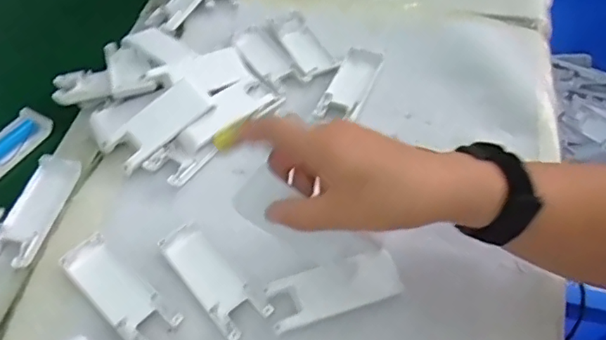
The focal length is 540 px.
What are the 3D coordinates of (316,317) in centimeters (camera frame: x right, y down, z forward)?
(1.0, 10.9, 39.9)

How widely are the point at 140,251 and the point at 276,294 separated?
114 millimetres

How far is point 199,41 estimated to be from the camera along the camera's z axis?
0.57 metres

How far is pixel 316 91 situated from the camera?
0.53 metres

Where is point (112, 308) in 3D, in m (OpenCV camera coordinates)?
(-0.142, 0.103, 0.403)

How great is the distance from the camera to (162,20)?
58.3cm

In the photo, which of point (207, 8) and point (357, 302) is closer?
point (357, 302)

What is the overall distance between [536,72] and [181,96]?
343 mm

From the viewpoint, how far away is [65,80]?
1.724 ft

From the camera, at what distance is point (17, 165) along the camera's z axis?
491mm

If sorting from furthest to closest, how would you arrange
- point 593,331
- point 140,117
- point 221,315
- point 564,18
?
point 564,18 → point 593,331 → point 140,117 → point 221,315

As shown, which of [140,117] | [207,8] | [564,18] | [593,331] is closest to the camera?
[140,117]

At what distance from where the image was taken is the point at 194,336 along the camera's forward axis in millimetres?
392

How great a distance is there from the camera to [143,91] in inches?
19.73

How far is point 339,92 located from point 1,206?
1.040 ft

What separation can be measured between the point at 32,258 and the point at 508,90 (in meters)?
0.45

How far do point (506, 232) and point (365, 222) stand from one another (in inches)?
3.50

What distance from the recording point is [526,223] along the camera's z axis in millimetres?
329

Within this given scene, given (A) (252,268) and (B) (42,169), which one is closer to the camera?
(A) (252,268)

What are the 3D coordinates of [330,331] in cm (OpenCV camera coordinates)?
(2.0, 11.8, 39.7)

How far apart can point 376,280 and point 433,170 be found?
11.7cm

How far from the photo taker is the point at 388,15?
583 mm
